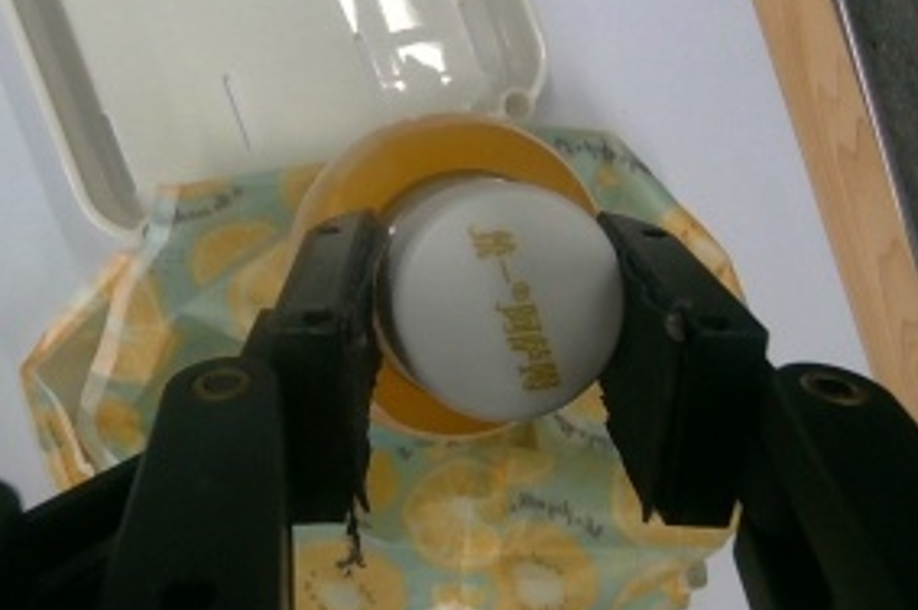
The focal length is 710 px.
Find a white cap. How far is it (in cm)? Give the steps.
Pixel: (504, 306)
Endpoints: (384, 300), (621, 300)
Size in pixels = 621 - 384 = 237 px
Physical size ≈ 3.1 cm
Distance from the camera = focal length · physical size / size in pixels = 710 · 3.1 / 237 = 9.3 cm
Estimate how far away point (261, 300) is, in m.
0.234
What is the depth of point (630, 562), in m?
0.272
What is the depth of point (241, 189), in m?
0.262
